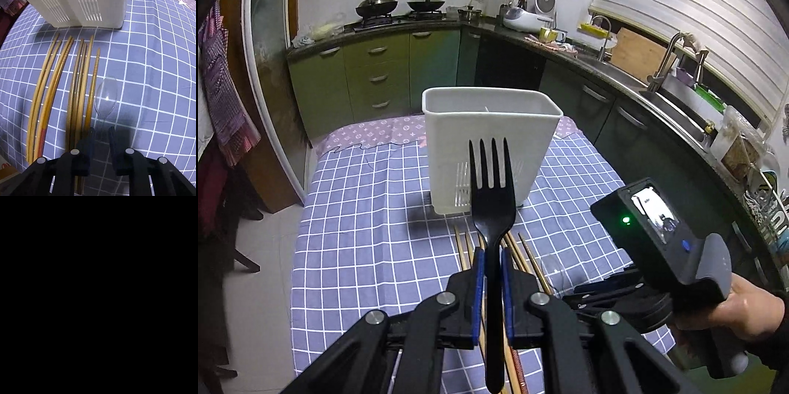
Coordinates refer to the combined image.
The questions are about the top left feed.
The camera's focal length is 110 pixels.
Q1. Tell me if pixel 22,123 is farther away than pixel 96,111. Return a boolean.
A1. true

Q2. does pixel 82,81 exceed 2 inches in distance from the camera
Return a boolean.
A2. true

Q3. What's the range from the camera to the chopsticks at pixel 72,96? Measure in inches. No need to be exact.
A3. 6

